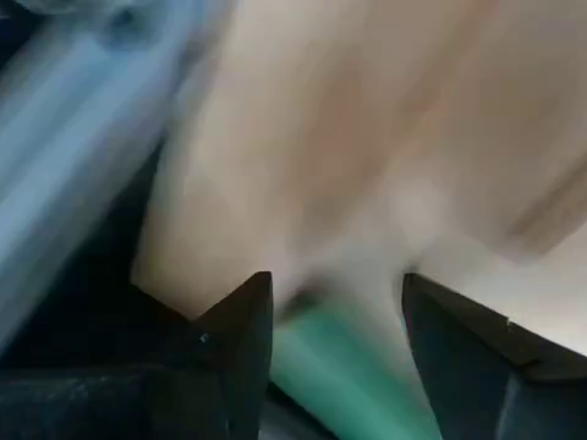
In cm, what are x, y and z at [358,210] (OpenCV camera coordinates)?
(1.7, -0.2, 10.1)

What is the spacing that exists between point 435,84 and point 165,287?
0.373ft

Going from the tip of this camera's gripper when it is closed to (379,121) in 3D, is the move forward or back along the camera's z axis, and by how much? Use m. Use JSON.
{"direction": "back", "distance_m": 0.021}

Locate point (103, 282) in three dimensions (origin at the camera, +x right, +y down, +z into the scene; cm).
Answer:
(-6.8, 2.3, 14.5)

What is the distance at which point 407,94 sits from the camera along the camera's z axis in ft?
0.270

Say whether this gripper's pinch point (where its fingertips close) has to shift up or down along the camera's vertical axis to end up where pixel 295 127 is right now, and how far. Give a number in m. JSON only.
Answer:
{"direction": "up", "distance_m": 0.041}

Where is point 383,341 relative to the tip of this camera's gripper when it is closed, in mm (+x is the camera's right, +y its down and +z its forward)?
(12, 19, 12)

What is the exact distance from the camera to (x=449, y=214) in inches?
3.62

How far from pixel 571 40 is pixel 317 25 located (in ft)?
0.155

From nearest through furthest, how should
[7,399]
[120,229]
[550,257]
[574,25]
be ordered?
1. [7,399]
2. [574,25]
3. [550,257]
4. [120,229]

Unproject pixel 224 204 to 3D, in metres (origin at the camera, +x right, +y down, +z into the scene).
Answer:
(-0.020, -0.004, 0.117)

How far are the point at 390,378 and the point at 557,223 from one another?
7.1 cm

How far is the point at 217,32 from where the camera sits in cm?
9.1

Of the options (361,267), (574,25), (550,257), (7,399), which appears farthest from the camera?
(361,267)

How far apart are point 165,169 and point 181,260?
0.034 meters

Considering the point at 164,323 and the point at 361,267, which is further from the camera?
the point at 164,323

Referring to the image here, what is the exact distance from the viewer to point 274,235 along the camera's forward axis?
116 millimetres

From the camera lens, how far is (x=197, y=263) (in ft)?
0.440

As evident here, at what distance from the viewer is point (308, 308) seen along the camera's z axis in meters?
0.125

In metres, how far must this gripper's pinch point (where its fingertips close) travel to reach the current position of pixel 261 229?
0.030

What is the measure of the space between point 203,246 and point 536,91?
9.9cm

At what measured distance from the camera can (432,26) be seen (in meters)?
0.074

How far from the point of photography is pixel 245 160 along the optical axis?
0.348ft

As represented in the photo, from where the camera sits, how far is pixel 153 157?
0.382 ft

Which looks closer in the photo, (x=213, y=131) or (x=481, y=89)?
(x=481, y=89)

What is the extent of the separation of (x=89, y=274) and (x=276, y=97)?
0.308ft

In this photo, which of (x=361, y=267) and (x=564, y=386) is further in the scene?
(x=361, y=267)
